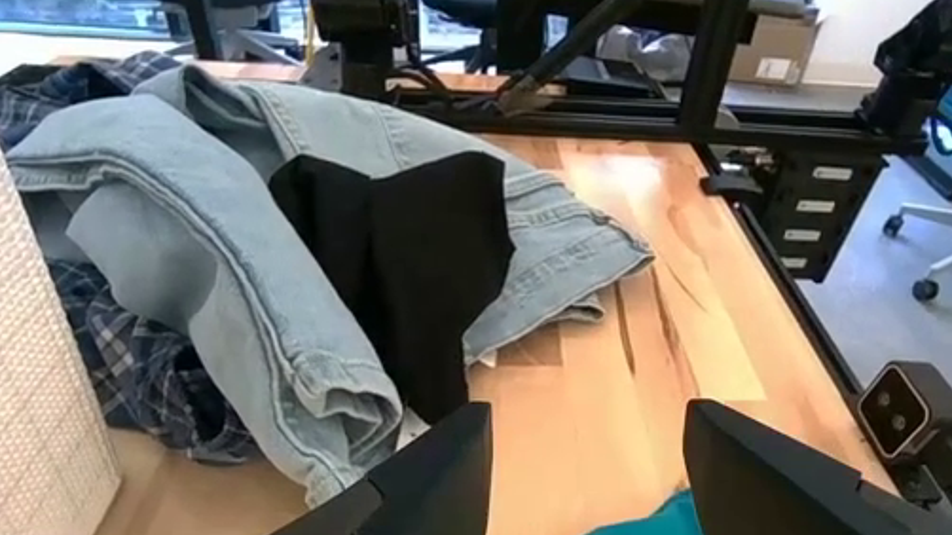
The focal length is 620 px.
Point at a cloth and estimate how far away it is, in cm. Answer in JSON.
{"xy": [156, 389], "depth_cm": 30.9}
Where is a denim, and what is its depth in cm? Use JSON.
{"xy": [156, 160], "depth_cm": 27.4}
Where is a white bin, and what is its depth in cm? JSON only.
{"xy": [12, 480], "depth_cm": 23.5}
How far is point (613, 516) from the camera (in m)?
0.329
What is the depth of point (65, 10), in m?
3.142
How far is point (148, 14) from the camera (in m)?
3.146
